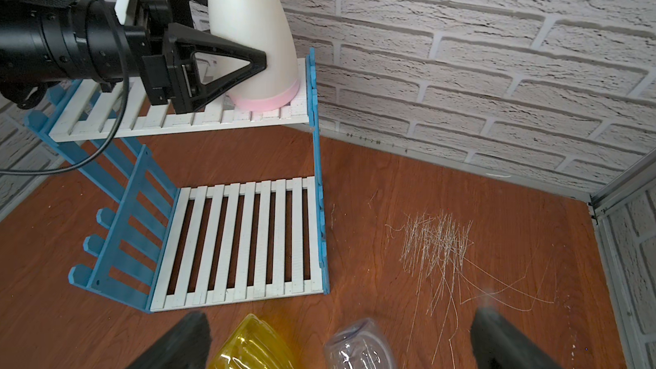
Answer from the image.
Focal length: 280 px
finger alignment to the translucent yellow plastic spray bottle at pixel (254, 367): Left: 11.5 centimetres; down: 28.1 centimetres.
remaining TCP advance to the translucent yellow plastic spray bottle at pixel (254, 367): 14.7 centimetres.
jaw tip to the cream-white bottle at pixel (248, 20) distance: 24.5 centimetres.
